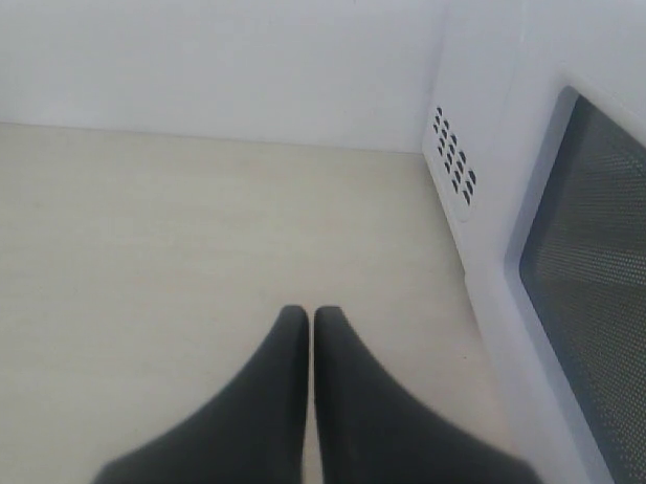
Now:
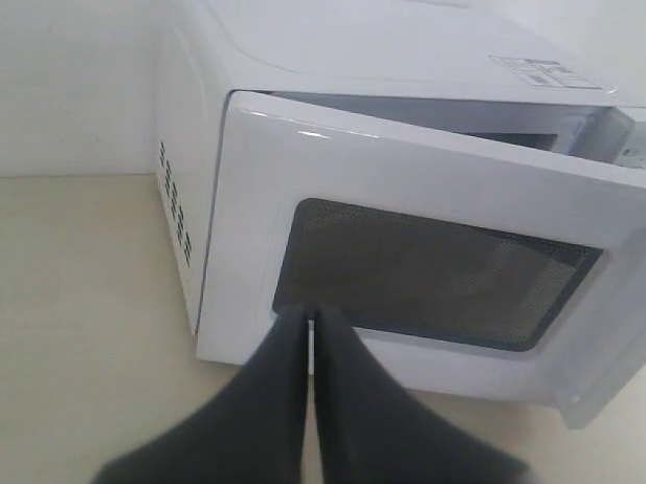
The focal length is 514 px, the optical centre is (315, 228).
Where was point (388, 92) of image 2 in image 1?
out of view
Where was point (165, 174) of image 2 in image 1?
[440, 135]
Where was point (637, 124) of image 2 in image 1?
out of view
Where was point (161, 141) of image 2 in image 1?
[438, 107]
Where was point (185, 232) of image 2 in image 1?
[467, 170]
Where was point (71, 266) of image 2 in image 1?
[348, 211]
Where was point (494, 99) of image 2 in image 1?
out of view
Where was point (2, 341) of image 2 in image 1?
[292, 254]
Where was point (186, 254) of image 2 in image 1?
[467, 192]
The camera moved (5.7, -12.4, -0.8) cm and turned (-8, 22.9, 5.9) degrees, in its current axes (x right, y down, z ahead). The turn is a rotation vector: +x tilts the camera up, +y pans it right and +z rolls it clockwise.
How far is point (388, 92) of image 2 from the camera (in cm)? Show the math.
Same point in image 1: out of view, so can't triangulate
Estimated depth ≈ 36.9 cm
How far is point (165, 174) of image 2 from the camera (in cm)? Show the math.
Same point in image 1: (440, 135)
Lens distortion: small
Corrected for the turn = (440, 135) rotated by (8, -22.9, -5.9) degrees = (218, 57)
Shift in y = 57 - 174 = -117 px
Pixels from centre = 57 - 228 = -171 px
Depth = (focal length * move down - pixels from centre * move ahead) / shift = (514 * (-12.4) - (-171) * (-0.8)) / (-117) = (-6373.6 - 136.8) / (-117) = -6510.4 / (-117) = 55.6 cm
